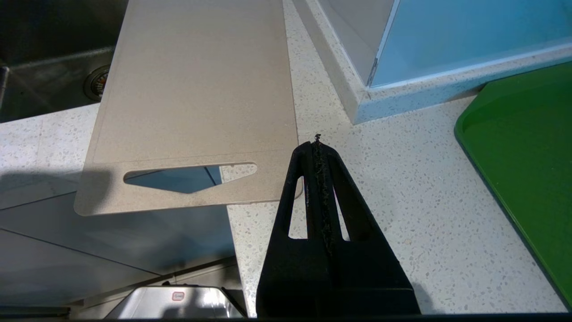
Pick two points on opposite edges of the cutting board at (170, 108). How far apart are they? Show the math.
Actual span ≈ 26.2 cm
Opposite edges: (99, 108), (294, 108)
Span in pixels = 294 - 99 = 195 px
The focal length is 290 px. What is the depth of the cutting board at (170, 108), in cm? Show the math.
Depth = focal length × actual span / span in pixels = 290 × 26.2 / 195 = 39.0 cm
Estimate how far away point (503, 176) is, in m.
0.33
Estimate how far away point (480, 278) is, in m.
0.28
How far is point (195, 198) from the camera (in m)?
0.32
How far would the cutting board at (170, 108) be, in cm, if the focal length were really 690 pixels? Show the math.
Depth = focal length × actual span / span in pixels = 690 × 26.2 / 195 = 92.7 cm
